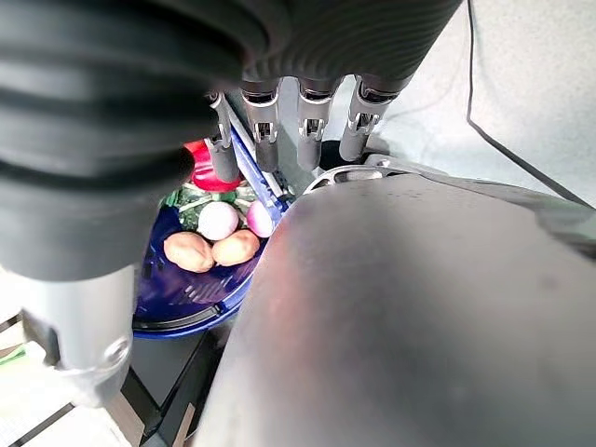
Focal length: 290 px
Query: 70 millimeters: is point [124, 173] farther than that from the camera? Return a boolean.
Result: False
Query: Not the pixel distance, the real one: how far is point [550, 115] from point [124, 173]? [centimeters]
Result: My estimate is 81.4 centimeters.
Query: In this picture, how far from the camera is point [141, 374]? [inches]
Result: 17.0 inches or so.
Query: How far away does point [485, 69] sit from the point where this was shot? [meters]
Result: Around 0.594 meters.
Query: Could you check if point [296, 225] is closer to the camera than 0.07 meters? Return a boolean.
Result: False
